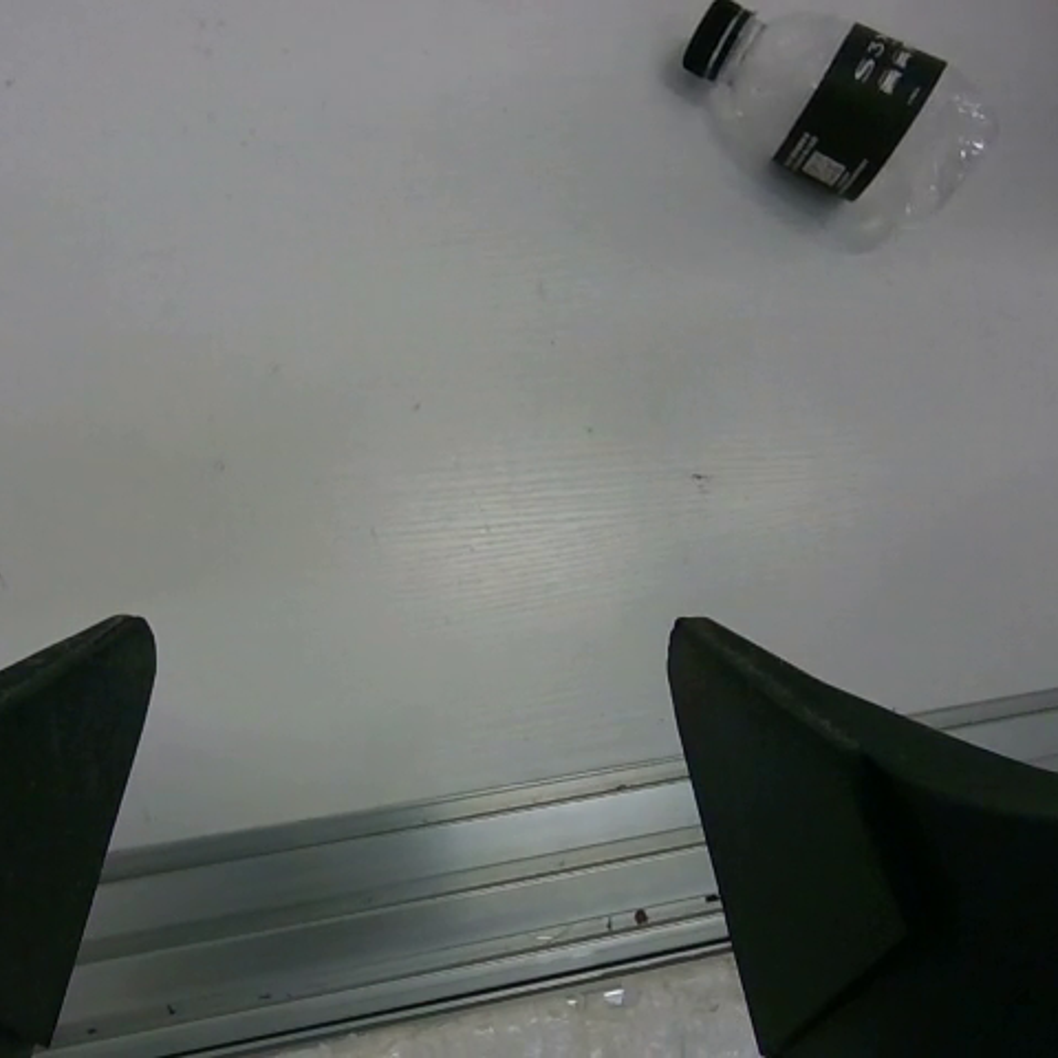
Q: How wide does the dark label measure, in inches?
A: 1.6 inches
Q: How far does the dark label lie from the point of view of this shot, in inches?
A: 13.9 inches
